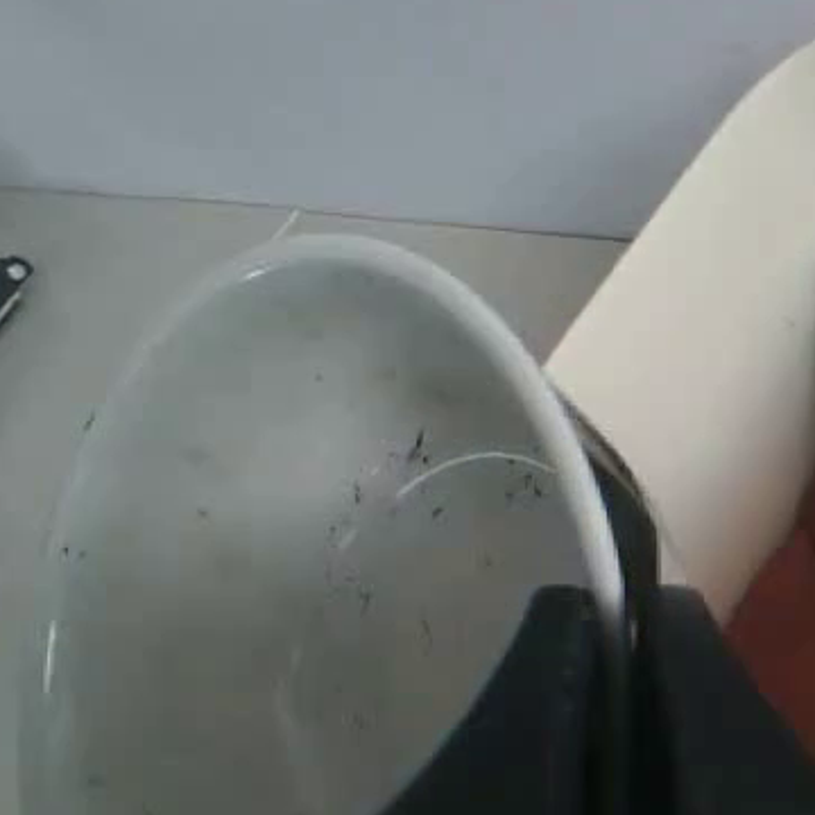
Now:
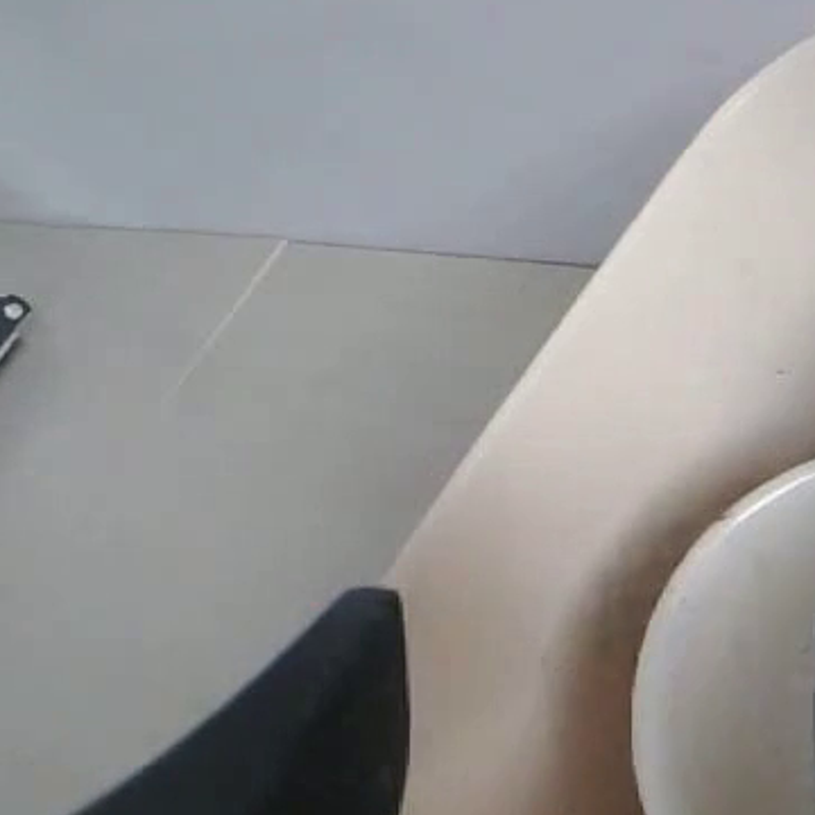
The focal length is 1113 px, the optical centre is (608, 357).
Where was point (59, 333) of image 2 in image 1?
[61, 296]
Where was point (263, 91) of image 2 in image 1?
[295, 65]
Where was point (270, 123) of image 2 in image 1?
[298, 95]
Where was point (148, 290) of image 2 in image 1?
[154, 255]
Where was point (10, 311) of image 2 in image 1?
[13, 271]
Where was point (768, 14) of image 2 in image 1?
[788, 10]
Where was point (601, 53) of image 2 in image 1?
[630, 39]
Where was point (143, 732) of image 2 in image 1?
hidden
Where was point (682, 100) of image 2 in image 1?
[702, 84]
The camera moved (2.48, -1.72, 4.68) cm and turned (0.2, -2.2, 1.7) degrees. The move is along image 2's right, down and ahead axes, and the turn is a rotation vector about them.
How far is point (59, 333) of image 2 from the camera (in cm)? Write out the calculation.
Same point in image 1: (61, 296)
Lens distortion: small
With the camera's turn undone = (61, 296) rotated by (-0.2, 2.2, -1.7) degrees = (112, 316)
Disparity in x = 112 - 59 = 53 px
Pixels from centre = 112 - 608 = -496 px
Depth = (focal length * move right - pixels from centre * move ahead) / disparity = (1113 * 2.48 - (-496) * 4.68) / 53 = (2760.24 - (-2321.28)) / 53 = 5081.52 / 53 = 95.9 cm
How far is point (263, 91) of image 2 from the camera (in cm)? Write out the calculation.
Same point in image 1: (295, 65)
Lens distortion: small
With the camera's turn undone = (295, 65) rotated by (-0.2, 2.2, -1.7) degrees = (333, 81)
Disparity in x = 333 - 263 = 70 px
Pixels from centre = 333 - 608 = -275 px
Depth = (focal length * move right - pixels from centre * move ahead) / disparity = (1113 * 2.48 - (-275) * 4.68) / 70 = (2760.24 - (-1287)) / 70 = 4047.24 / 70 = 57.8 cm
